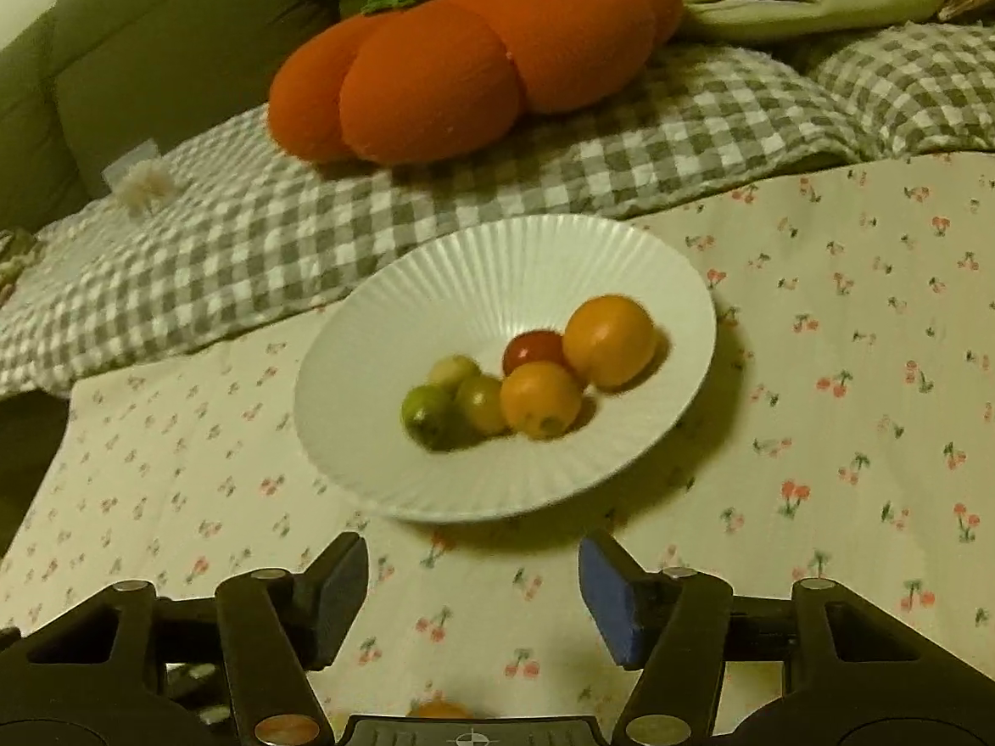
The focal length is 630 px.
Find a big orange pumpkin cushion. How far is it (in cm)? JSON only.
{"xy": [433, 80], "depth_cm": 37.4}
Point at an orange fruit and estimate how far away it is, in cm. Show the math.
Location: (607, 337)
Opposite edges: (577, 308), (641, 372)
Size in the image = sqrt((641 - 577)**2 + (372 - 308)**2) = 91 px
True size ~ 4.0 cm
Depth = focal length * true size / size in the image = 630 * 4.0 / 91 = 27.7 cm
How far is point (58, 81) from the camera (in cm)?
88.8
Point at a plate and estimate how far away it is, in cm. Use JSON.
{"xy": [475, 287], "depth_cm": 36.7}
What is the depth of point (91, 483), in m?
0.418
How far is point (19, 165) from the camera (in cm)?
92.9
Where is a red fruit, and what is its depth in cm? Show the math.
Location: (541, 344)
Opposite edges: (503, 355), (561, 347)
Size in the image = sqrt((561 - 503)**2 + (355 - 347)**2) = 59 px
True size ~ 2.9 cm
Depth = focal length * true size / size in the image = 630 * 2.9 / 59 = 31.0 cm
